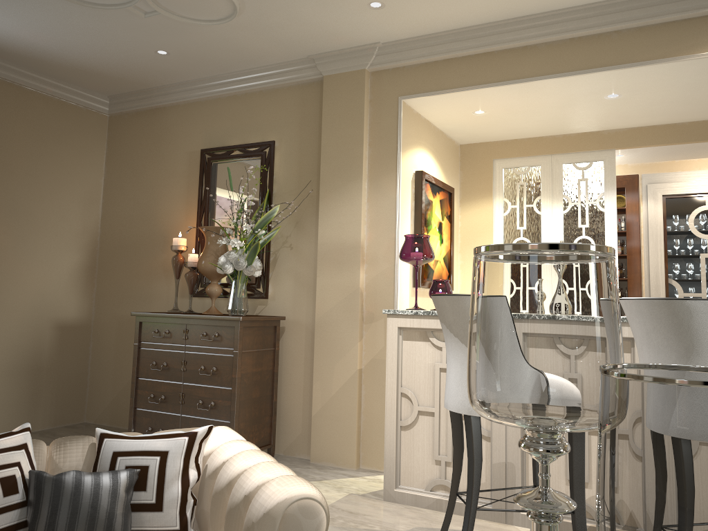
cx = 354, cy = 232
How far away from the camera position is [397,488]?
2805mm

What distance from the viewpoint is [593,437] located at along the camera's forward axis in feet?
8.08

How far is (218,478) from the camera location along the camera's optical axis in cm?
136

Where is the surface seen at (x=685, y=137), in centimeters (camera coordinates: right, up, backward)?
(205, 59, -378)

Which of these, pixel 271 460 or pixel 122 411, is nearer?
pixel 271 460

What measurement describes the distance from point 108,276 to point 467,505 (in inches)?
129

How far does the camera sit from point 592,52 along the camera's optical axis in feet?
9.99

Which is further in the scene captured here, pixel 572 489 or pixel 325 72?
pixel 325 72

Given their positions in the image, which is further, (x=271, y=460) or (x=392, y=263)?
(x=392, y=263)

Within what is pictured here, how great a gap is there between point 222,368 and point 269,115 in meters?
1.62

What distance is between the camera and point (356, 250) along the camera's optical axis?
136 inches

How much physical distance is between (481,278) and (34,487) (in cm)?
100

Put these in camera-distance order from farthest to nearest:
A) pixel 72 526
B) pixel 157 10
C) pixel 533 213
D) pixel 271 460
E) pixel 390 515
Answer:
1. pixel 533 213
2. pixel 157 10
3. pixel 390 515
4. pixel 271 460
5. pixel 72 526

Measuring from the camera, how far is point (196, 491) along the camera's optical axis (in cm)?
150

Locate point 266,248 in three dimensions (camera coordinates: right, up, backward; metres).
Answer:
(-0.54, -0.10, -3.78)

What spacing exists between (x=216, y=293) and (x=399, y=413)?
1.42 m

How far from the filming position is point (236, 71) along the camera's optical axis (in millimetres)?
4030

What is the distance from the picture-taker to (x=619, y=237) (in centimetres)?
545

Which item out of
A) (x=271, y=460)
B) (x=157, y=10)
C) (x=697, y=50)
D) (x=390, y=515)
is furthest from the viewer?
(x=157, y=10)

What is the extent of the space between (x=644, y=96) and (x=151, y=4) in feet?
8.69

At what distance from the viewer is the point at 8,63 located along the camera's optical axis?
3924 millimetres

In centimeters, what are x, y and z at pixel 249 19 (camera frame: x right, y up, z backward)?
(-56, 113, -325)

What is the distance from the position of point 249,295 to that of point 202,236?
56 centimetres
